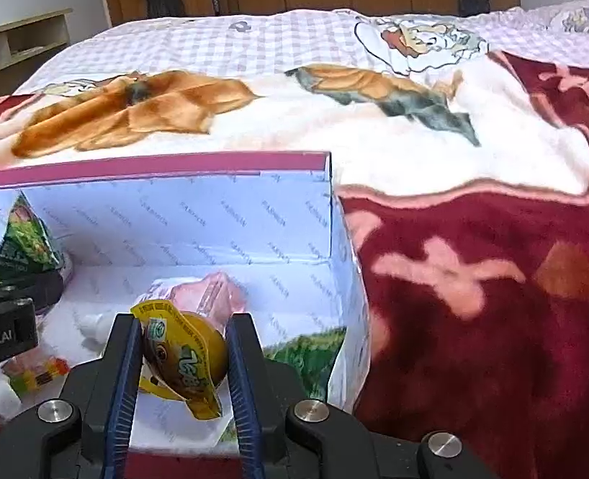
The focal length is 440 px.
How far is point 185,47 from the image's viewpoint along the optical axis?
2.856ft

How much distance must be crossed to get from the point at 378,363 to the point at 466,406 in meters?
0.054

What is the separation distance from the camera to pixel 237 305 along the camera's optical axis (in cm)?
23.8

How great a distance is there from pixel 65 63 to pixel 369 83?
28.95 inches

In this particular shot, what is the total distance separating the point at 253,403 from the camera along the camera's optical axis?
0.269 ft

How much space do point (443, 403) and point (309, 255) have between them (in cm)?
13.9

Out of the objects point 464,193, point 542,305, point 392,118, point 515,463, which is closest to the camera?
point 515,463

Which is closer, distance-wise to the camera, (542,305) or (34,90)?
(542,305)

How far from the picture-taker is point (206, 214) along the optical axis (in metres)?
0.281

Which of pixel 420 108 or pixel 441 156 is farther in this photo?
pixel 420 108

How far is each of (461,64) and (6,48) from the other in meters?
1.691

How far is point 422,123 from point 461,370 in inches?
15.20

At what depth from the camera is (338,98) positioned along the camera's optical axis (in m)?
0.608

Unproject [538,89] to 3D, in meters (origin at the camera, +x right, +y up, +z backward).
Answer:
(0.368, 0.202, -0.550)

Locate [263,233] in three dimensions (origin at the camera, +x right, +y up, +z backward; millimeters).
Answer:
(-20, 4, -290)

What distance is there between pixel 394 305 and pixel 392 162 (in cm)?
23.3

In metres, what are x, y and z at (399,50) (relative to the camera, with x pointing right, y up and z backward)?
(0.223, 0.361, -0.801)

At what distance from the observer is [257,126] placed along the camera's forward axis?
20.99 inches

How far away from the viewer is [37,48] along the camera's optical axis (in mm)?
1667

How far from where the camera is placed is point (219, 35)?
0.904 meters

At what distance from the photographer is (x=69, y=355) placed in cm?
24.0

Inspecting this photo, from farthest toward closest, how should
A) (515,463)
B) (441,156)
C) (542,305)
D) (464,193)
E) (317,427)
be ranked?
(441,156)
(464,193)
(542,305)
(515,463)
(317,427)

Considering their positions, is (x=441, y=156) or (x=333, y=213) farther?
(x=441, y=156)
